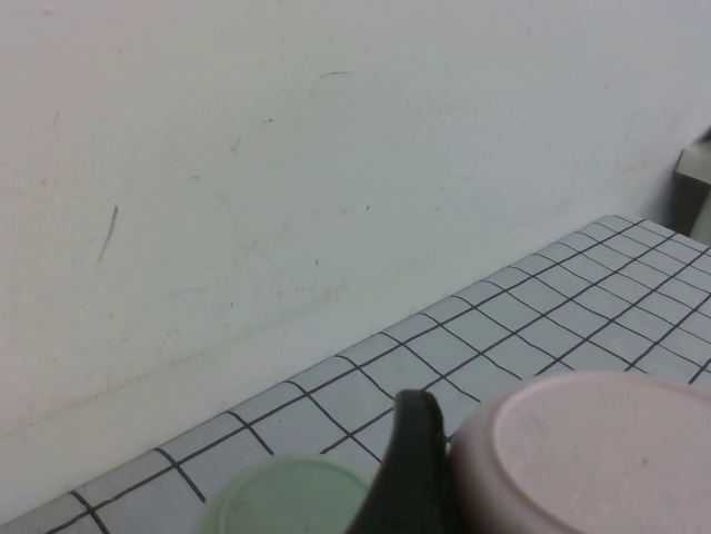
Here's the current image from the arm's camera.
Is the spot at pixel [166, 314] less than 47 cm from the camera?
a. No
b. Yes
b. Yes
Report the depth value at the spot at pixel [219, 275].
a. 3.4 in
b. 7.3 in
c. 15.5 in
c. 15.5 in
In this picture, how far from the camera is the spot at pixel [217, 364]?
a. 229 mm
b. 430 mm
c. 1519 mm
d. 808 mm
b. 430 mm
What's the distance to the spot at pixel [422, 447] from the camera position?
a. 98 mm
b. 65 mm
a. 98 mm
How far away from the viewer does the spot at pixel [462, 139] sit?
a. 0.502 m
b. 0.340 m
a. 0.502 m
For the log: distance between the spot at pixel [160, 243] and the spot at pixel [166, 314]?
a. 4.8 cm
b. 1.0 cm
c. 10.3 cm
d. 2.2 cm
a. 4.8 cm
